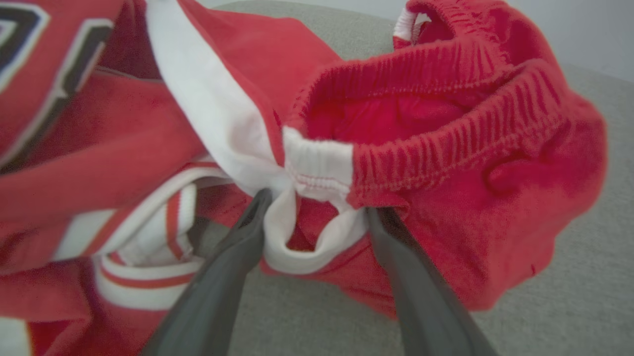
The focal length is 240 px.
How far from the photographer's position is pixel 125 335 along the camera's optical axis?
0.076 metres

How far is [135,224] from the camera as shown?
69 mm

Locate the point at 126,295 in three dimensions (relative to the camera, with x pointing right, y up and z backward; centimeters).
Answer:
(-6.1, -4.1, -7.7)

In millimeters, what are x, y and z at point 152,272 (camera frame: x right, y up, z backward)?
(-54, -34, -80)

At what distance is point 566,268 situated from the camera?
0.095m

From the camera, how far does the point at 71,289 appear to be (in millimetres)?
74

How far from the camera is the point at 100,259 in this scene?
0.247ft

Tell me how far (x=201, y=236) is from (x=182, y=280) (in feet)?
0.081

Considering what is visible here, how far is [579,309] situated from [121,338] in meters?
0.167

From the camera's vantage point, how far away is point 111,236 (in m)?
0.066

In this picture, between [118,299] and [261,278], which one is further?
[261,278]

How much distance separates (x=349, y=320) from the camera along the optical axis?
9.3 centimetres

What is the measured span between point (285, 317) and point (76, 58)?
111 mm

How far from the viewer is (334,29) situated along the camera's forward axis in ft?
0.591

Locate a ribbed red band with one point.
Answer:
(445,143)
